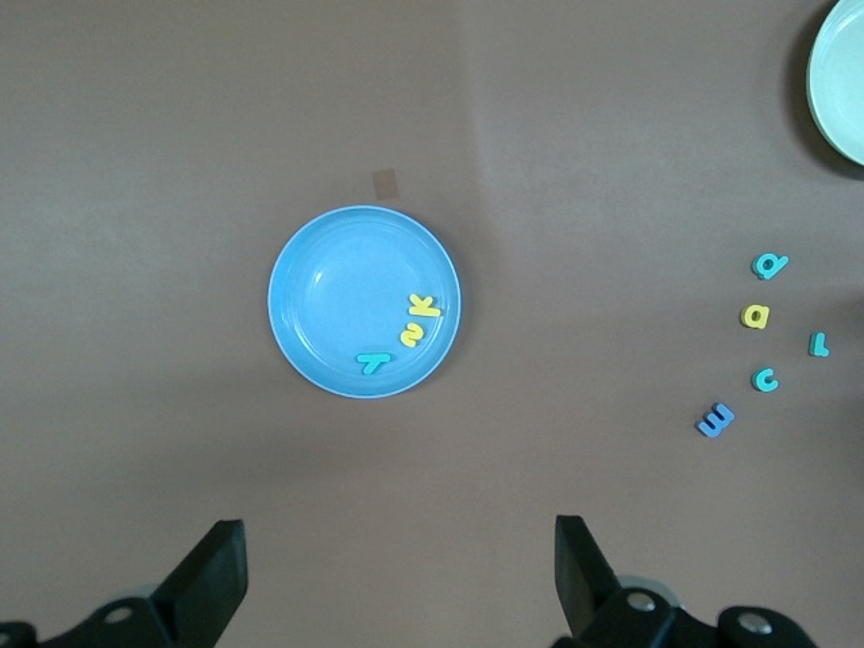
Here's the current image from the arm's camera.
Operator: Lining up with the blue plate at (365,300) — what's the left/right and up/down move for the gripper? Answer in cm. No need to be exact. Don't use digits.
Robot: seven centimetres to the left, six centimetres up
Operator: Tell me the distance between the camera and the blue plate at (365,300). Answer in cm. No need to be exact. Don't use digits.
Robot: fifty-six centimetres
